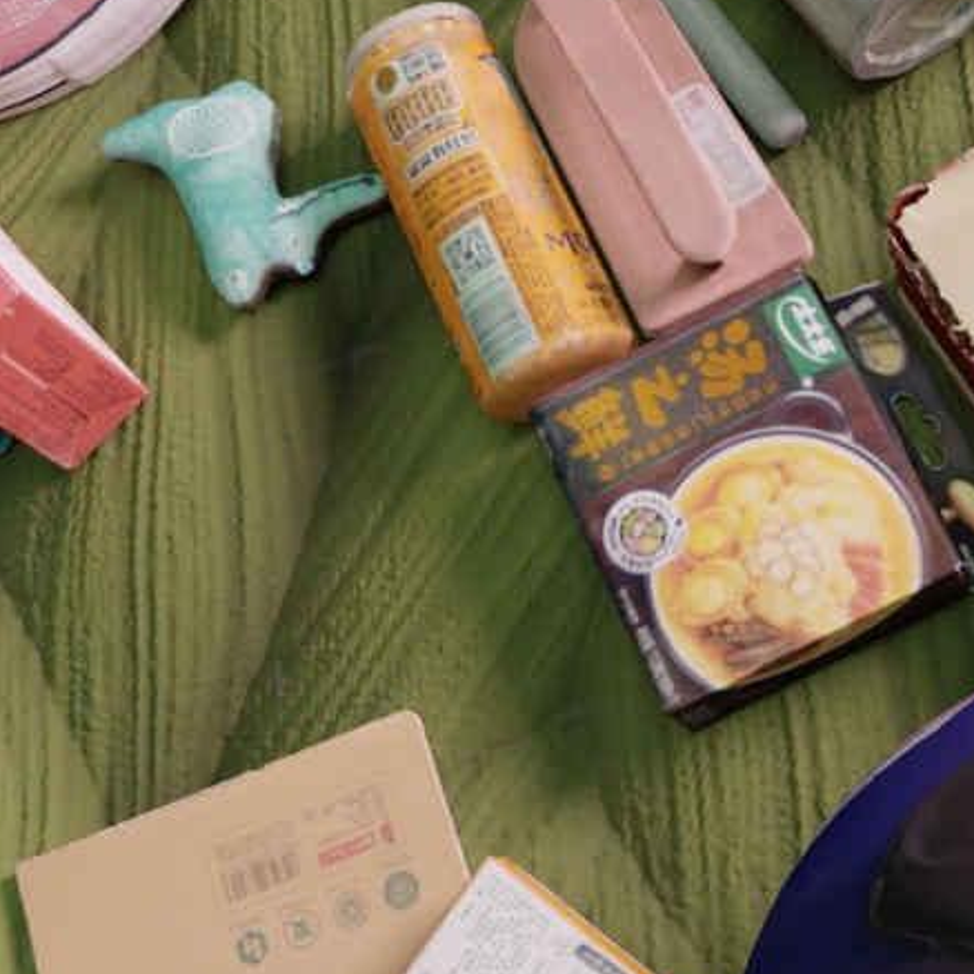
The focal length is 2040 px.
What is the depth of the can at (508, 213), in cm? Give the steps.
Edges: (397, 14), (567, 385)
Real size ≈ 14.3 cm
Size in pixels = √((567 - 397)² + (385 - 14)²) = 408 px
Distance from the camera = focal length · real size / size in pixels = 2040 · 14.3 / 408 = 71.5 cm
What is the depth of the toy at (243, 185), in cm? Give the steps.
Edges: (165, 101), (307, 276)
Real size ≈ 8.4 cm
Size in pixels = √((307 - 165)² + (276 - 101)²) = 225 px
Distance from the camera = focal length · real size / size in pixels = 2040 · 8.4 / 225 = 76.2 cm
